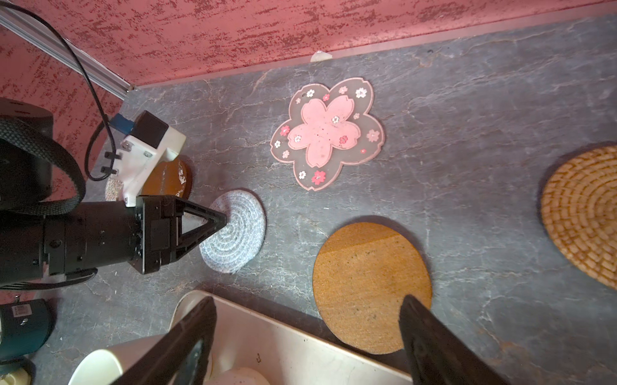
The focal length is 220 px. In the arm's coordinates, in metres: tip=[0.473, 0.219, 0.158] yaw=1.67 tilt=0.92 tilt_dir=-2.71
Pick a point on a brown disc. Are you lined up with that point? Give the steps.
Brown disc: at (367, 283)
Going straight down, the gripper lands at: (359, 297)
Error right in the picture ≈ 0.009 m
Error up in the picture ≈ 0.012 m
Picture right, in the arm's axes = (cos(yaw), sin(yaw)) = (cos(1.67), sin(1.67)) = (-0.099, 0.995)
Picture up, in the arm's axes = (-sin(yaw), cos(yaw)) = (-0.995, -0.099)
Move = error right × picture right + error up × picture up = 0.009 × (-0.099, 0.995) + 0.012 × (-0.995, -0.099) = (-0.013, 0.008) m
Target = tip + move = (0.473, 0.219) + (-0.013, 0.008) = (0.460, 0.227) m
Distance to move = √((-0.013)² + 0.008²) = 0.015 m
Lined up (within 0.02 m)? 0.015 < 0.02, so yes
